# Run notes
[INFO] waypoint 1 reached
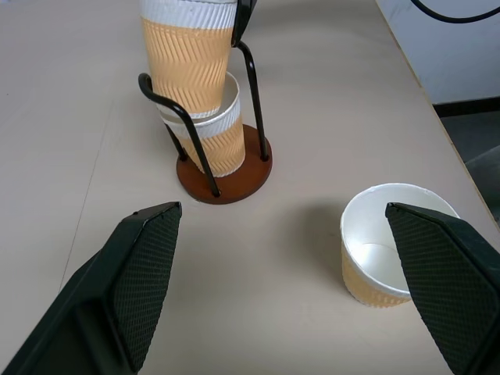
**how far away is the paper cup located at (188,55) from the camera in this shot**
I'd say 20.9 centimetres.

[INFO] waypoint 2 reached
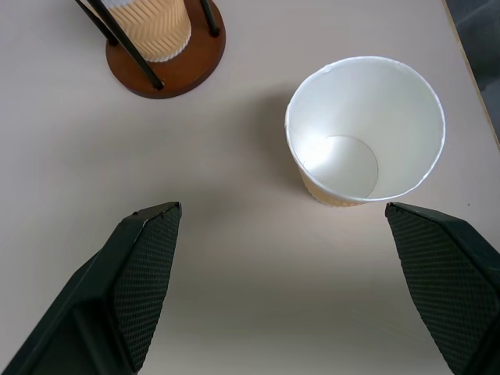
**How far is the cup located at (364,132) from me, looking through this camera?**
Roughly 22.3 centimetres.

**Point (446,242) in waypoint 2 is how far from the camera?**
Roughly 7.2 centimetres.

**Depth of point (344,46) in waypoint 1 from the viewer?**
Point (344,46) in waypoint 1 sits about 41.9 centimetres away.

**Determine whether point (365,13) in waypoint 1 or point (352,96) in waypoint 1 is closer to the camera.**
The nearer one is point (352,96) in waypoint 1.

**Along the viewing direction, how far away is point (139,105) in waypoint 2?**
Somewhere near 27.1 centimetres.

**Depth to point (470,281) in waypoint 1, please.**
Close to 6.5 centimetres.

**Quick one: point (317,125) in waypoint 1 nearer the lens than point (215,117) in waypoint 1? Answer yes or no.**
No

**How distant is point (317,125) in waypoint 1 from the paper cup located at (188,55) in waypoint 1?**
Best guess: 18.9 centimetres.

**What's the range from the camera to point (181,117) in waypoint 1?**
Close to 23.1 centimetres.

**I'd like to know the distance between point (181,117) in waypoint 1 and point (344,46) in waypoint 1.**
29.7 centimetres or so.

